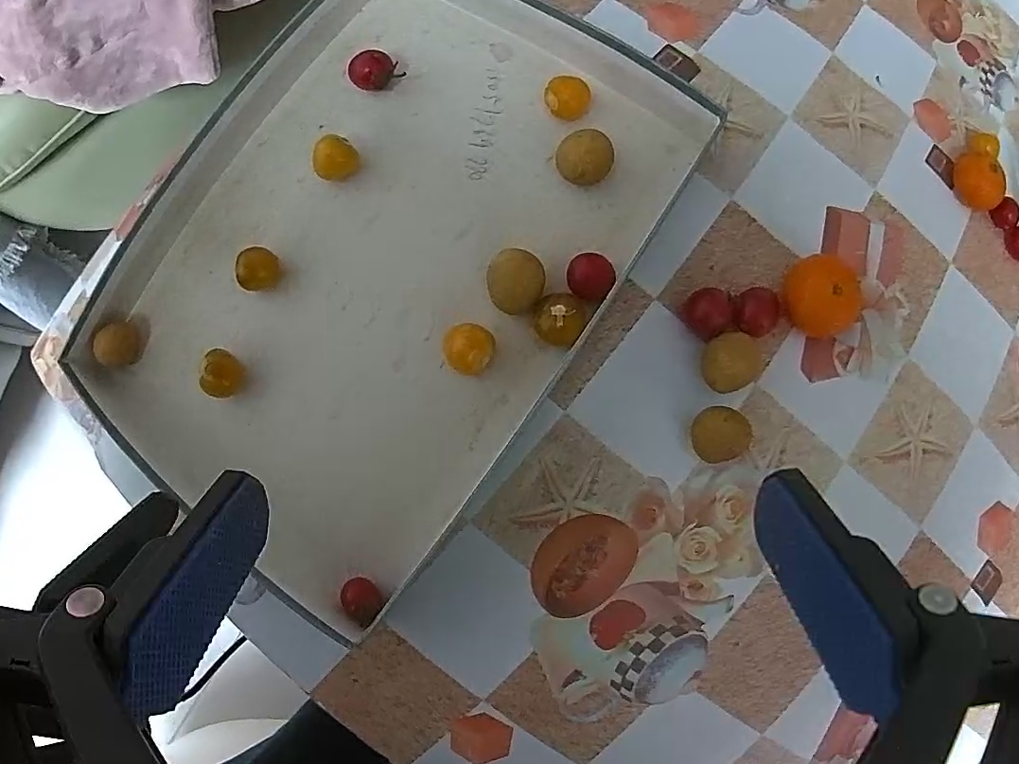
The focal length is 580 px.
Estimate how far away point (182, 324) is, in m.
0.269
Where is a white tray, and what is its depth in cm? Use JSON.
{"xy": [368, 443], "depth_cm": 25.5}
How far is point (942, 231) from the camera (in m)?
0.264
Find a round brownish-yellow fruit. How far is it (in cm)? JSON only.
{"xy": [515, 276], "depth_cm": 24.4}
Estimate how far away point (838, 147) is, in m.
0.276
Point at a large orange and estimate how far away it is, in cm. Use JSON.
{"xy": [819, 290], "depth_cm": 23.3}
